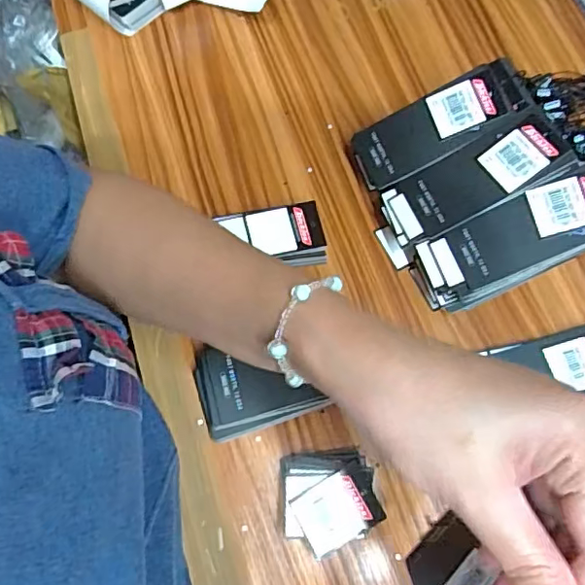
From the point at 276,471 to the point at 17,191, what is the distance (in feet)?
0.764

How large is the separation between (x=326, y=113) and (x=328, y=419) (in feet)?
0.824

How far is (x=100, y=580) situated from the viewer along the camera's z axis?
210 millimetres

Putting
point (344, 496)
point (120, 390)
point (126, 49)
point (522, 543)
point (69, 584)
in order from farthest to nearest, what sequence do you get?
1. point (126, 49)
2. point (344, 496)
3. point (120, 390)
4. point (69, 584)
5. point (522, 543)

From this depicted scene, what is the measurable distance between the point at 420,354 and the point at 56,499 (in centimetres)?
14.2

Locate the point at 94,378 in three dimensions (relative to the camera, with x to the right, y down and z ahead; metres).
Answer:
(-0.079, 0.034, 0.217)

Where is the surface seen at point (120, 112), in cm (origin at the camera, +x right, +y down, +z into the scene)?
(-14.4, -15.2, 44.8)

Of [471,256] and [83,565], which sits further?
[471,256]

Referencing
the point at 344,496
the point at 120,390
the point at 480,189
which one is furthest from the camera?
the point at 480,189

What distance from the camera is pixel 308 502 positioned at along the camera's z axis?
0.337 metres

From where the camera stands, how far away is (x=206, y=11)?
472 mm

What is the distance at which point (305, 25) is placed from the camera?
0.481m

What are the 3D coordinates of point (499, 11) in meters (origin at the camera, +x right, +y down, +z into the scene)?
(0.197, -0.268, 0.504)

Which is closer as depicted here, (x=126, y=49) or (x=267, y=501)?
(x=267, y=501)

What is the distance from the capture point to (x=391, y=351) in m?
0.192

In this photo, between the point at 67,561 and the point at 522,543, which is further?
the point at 67,561

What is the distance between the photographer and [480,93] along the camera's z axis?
15.00 inches

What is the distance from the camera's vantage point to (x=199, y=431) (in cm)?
37.0

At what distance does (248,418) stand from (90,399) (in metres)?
0.152

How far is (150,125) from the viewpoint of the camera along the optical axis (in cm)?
44.8

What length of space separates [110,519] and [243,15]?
16.51 inches

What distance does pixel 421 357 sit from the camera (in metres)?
0.189

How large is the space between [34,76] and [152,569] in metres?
0.439
